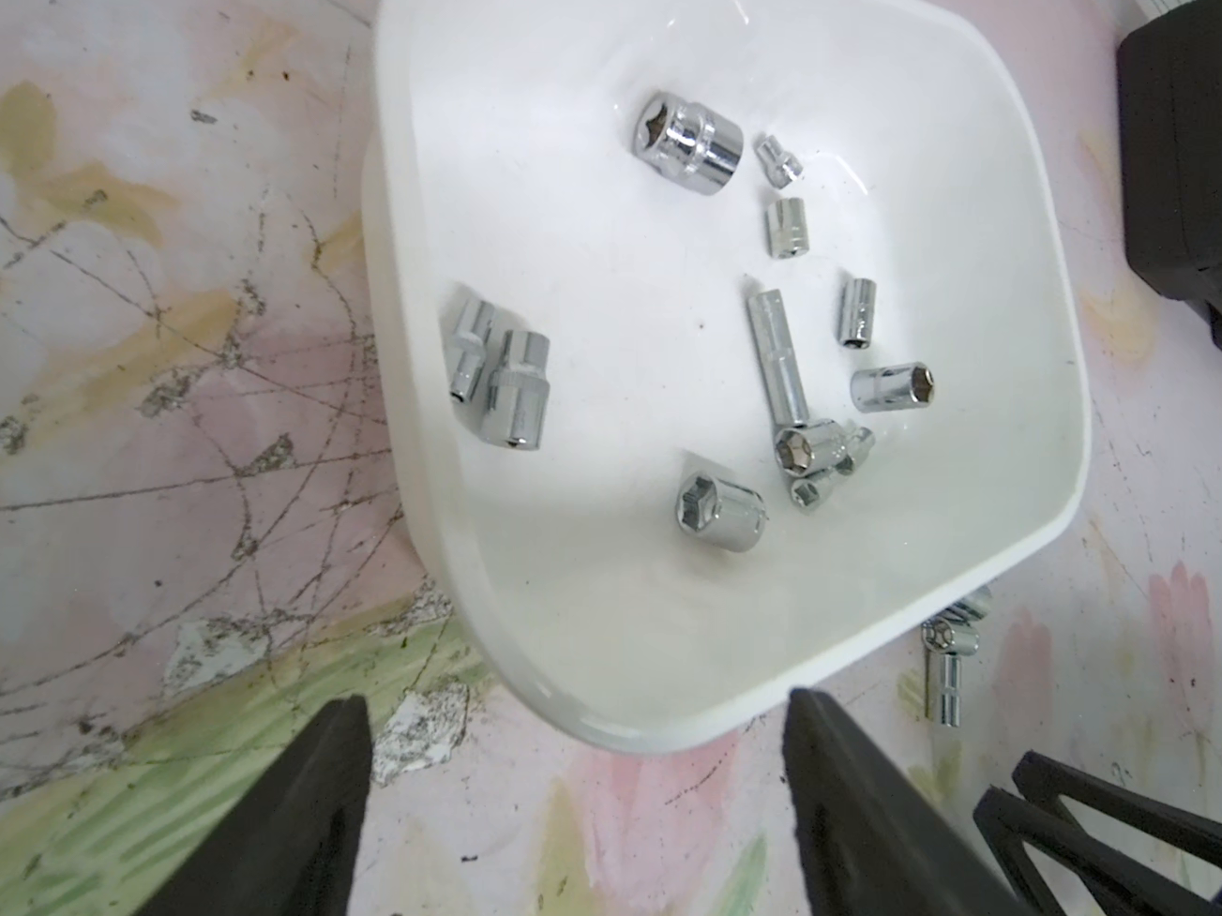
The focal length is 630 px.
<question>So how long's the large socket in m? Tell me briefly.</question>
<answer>About 0.036 metres.</answer>
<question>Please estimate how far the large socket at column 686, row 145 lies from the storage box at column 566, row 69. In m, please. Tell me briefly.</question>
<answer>Looks like 0.045 metres.</answer>
